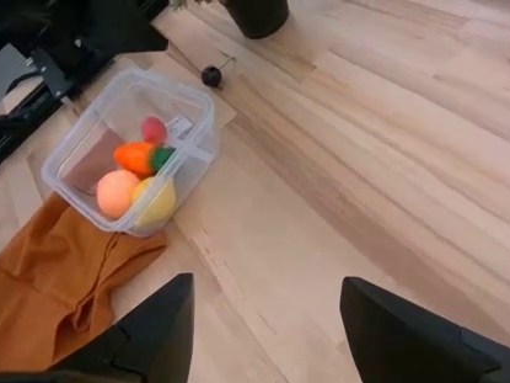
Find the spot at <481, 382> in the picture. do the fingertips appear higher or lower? Higher.
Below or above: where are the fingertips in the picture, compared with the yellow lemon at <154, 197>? Below.
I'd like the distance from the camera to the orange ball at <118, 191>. About 425mm.
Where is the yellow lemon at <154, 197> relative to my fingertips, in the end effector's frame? Left: 77mm, then down: 54mm, then forward: 271mm.
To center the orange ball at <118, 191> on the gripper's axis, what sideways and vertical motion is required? Left: 123mm, then down: 60mm.
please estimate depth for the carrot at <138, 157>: About 444mm.
